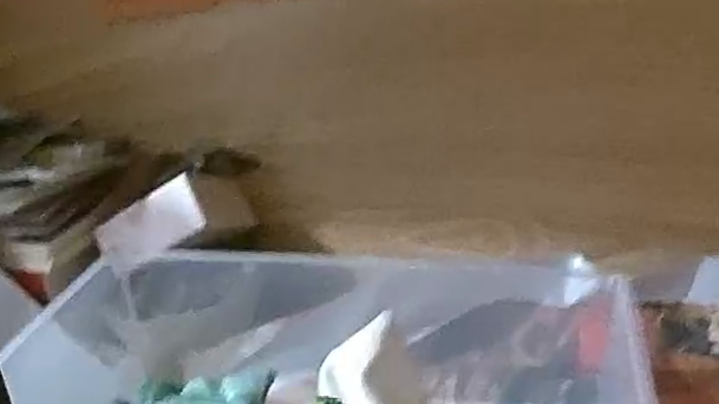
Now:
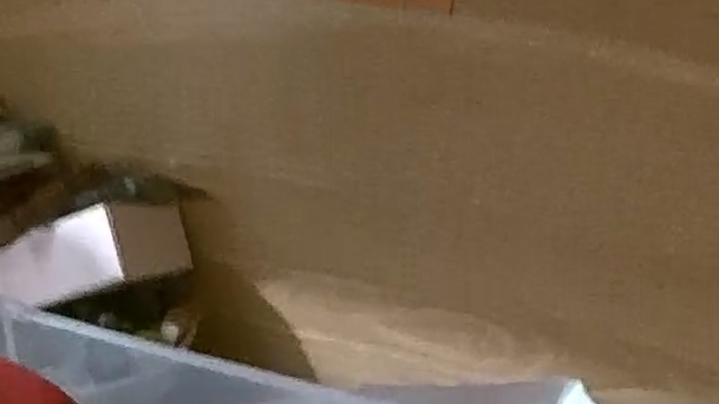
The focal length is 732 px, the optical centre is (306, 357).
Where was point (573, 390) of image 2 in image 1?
[575, 264]
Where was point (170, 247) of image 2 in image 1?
[237, 210]
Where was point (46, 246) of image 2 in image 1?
[141, 213]
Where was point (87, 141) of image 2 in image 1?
[155, 141]
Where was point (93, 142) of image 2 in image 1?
[160, 141]
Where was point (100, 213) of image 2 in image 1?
[182, 181]
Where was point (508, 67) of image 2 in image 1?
[466, 19]
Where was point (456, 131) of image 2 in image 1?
[439, 75]
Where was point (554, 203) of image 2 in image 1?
[524, 115]
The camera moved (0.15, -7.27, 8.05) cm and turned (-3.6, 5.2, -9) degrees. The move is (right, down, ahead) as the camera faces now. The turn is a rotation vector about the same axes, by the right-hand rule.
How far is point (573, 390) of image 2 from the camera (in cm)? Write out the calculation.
Same point in image 1: (575, 264)
Lens distortion: too large to triangulate
Depth by eye ≈ 33.1 cm
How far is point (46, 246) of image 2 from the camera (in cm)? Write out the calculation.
Same point in image 1: (141, 213)
Lens distortion: too large to triangulate
Depth by eye ≈ 30.5 cm
